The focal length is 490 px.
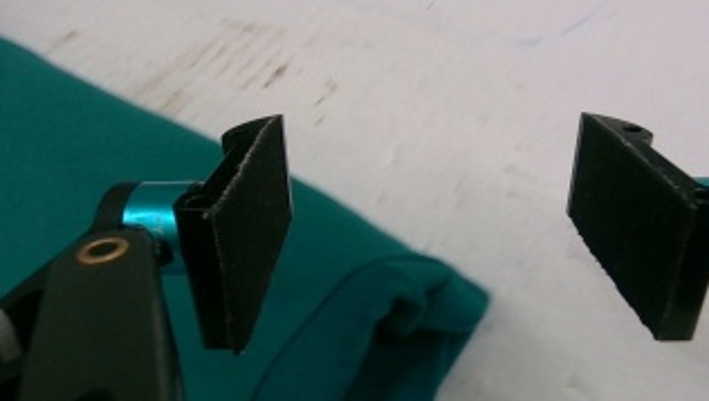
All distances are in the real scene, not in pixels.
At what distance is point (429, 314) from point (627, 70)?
13.1cm

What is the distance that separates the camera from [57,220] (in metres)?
0.194

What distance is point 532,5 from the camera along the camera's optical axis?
223 millimetres

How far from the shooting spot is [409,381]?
0.140 metres

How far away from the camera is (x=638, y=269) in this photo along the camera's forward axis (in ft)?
0.282

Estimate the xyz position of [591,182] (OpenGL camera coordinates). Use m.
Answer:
(0.051, 0.004, -0.101)

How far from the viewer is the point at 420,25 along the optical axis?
0.235 metres

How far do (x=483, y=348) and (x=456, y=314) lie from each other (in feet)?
0.041

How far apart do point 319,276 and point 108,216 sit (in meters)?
0.074

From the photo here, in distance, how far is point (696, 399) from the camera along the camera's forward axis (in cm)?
12.0

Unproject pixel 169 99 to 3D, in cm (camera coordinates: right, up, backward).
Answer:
(-9.2, 5.1, -25.0)

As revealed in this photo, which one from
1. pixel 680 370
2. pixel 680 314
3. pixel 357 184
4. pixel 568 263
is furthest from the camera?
pixel 357 184

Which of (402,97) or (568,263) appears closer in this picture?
(568,263)

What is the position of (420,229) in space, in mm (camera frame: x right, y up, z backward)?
(23, -10, -170)

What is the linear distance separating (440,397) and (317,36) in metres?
0.185

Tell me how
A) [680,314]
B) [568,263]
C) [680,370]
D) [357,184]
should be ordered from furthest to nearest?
[357,184] > [568,263] > [680,370] > [680,314]

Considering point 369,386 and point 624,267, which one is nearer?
point 624,267

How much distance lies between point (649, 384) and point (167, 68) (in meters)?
0.258

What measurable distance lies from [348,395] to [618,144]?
95 mm

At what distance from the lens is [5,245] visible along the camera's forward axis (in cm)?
19.4

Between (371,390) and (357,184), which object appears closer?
(371,390)

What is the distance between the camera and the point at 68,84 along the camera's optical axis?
248mm

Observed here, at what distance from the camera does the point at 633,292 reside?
8.8 cm
